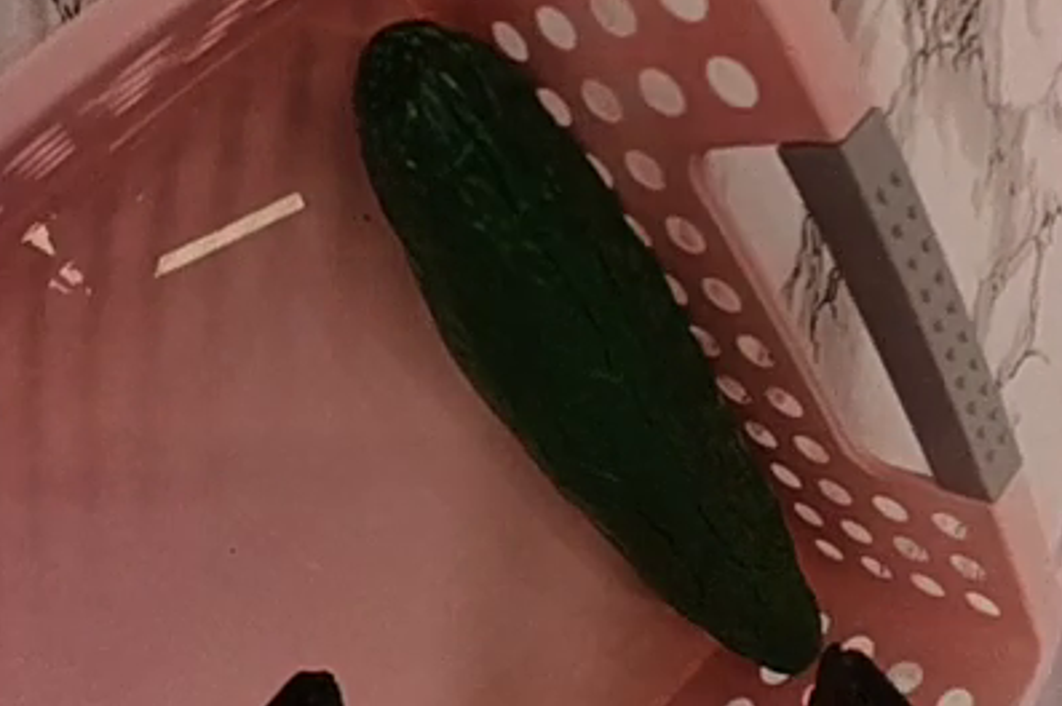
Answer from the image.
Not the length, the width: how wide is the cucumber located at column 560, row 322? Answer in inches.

approx. 1.5 in

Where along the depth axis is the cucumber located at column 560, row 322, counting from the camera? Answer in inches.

approx. 6.0 in

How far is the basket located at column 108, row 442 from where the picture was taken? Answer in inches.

approx. 5.9 in

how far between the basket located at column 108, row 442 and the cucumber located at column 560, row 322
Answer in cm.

approx. 8.5 cm

